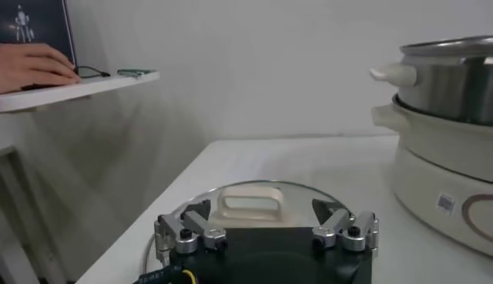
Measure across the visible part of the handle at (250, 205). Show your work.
Actual size ≈ 4.6 cm
Endpoints: (249, 219), (252, 185)
Size in the image = √((252 − 249)² + (219 − 185)²) = 34 px
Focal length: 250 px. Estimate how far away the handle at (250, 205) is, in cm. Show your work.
Distance = focal length × actual size / size in the image = 250 × 4.6 / 34 = 33.8 cm
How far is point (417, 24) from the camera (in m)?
0.55
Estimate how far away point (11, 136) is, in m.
0.89
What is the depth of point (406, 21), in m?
0.55
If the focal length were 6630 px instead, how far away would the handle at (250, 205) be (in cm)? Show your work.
Distance = focal length × actual size / size in the image = 6630 × 4.6 / 34 = 897.0 cm
